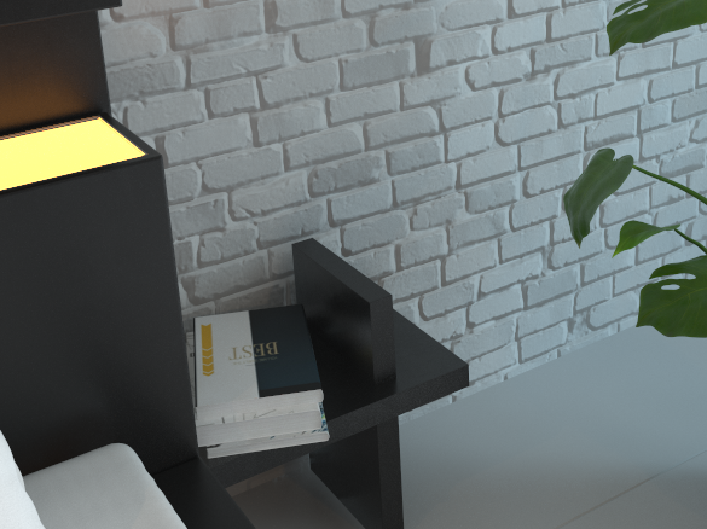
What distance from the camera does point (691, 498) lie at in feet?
6.13

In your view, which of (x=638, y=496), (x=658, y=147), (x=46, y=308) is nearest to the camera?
(x=46, y=308)

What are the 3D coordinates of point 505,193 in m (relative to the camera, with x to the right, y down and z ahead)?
(0.29, -0.13, 2.03)

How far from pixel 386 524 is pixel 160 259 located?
2.21ft

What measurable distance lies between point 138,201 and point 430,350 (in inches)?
24.6

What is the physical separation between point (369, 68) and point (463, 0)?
8.5 inches

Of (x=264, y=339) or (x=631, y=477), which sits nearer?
(x=264, y=339)

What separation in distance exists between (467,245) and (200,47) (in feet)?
2.26

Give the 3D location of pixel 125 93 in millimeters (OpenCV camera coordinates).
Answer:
(-337, -252, 1564)

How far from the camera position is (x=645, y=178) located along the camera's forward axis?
87.5 inches

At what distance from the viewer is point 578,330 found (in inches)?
89.7

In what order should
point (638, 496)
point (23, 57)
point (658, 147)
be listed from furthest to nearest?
point (658, 147)
point (638, 496)
point (23, 57)

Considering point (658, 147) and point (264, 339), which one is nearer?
point (264, 339)

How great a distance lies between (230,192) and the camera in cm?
172

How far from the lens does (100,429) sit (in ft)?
4.61

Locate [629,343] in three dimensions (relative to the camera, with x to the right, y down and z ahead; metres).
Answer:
(0.59, 0.17, 2.31)

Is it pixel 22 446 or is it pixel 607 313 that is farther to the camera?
pixel 607 313

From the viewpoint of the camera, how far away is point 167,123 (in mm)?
1618

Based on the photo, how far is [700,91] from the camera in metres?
2.22

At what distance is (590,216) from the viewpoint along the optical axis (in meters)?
1.46

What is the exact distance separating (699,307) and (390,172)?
57 centimetres

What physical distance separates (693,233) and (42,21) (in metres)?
1.54

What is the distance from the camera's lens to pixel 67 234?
4.20ft
